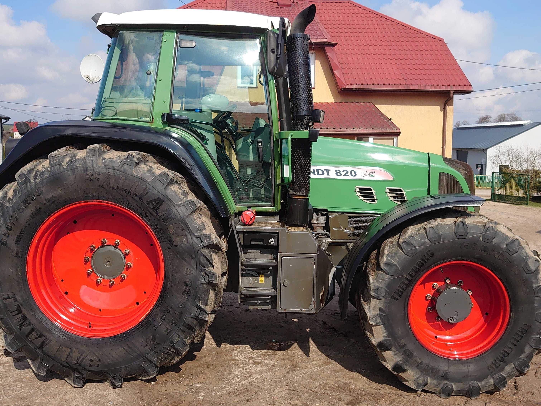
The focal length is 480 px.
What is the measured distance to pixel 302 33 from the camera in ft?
11.8

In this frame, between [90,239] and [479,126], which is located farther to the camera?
[479,126]

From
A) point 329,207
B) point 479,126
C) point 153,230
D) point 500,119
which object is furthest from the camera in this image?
point 500,119

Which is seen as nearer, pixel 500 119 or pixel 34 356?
pixel 34 356

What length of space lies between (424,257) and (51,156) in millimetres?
2674

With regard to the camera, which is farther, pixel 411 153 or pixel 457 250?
pixel 411 153

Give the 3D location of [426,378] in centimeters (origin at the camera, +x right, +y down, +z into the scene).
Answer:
(108, 121, 334)

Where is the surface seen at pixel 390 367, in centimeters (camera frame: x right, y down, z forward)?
(83, 115, 335)

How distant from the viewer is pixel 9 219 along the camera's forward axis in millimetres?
3291

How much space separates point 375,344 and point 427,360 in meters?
0.38

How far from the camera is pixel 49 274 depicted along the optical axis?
11.6ft

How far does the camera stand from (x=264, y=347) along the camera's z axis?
4140 millimetres

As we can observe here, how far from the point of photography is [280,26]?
3393mm

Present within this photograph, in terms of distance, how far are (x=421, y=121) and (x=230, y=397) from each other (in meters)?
16.0

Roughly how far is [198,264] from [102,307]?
2.93 feet

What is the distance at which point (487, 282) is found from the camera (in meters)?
3.53

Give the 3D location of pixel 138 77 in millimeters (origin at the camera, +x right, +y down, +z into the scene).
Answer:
(-1000, -954, 3640)

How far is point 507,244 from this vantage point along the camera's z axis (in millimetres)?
3331

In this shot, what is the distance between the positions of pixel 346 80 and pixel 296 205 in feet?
46.1

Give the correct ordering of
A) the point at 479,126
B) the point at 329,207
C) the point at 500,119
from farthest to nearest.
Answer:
the point at 500,119, the point at 479,126, the point at 329,207

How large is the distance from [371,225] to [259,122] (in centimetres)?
116

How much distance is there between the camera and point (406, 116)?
17464 millimetres

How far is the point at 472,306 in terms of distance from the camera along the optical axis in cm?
351
